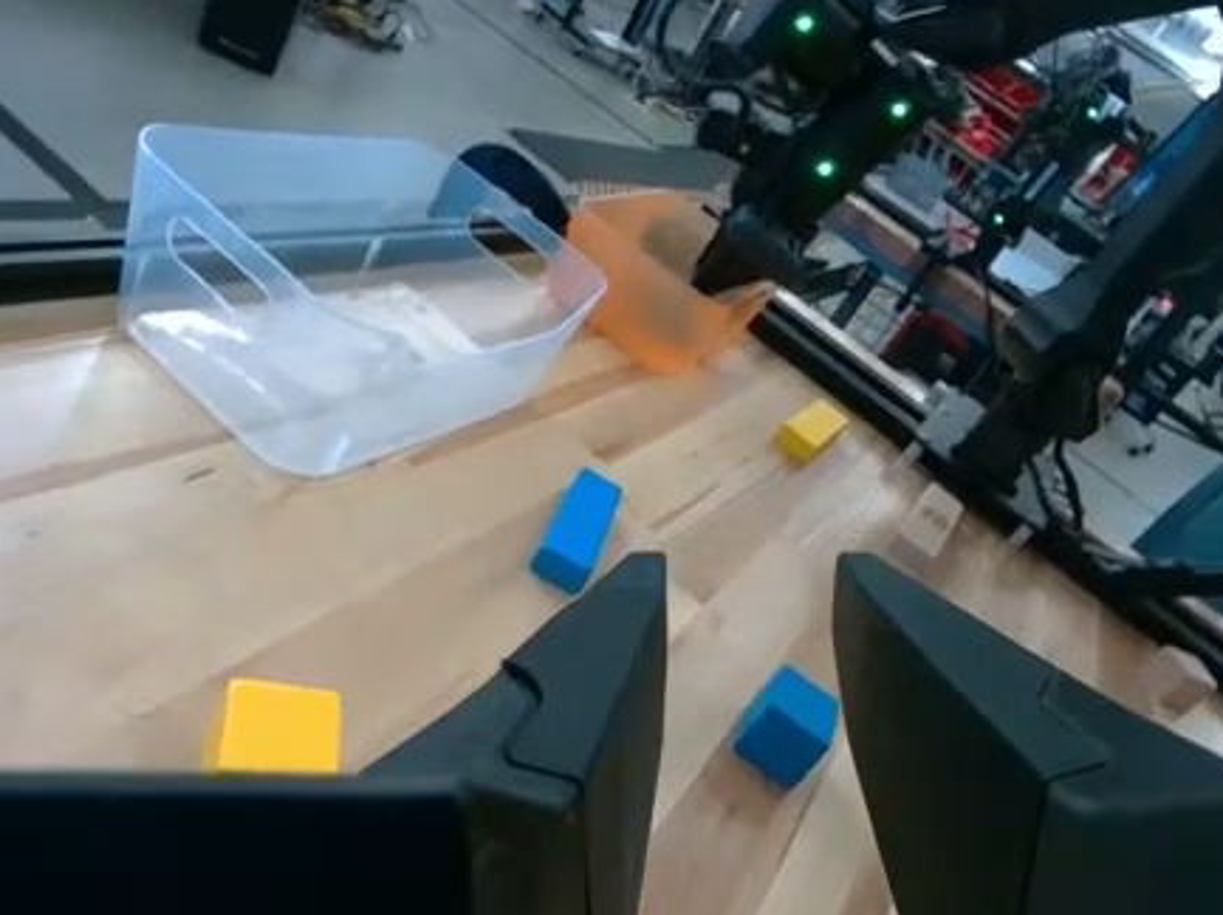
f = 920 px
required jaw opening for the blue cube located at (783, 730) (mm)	34
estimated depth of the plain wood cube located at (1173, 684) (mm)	643
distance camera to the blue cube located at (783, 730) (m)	0.367
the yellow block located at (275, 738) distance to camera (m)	0.242
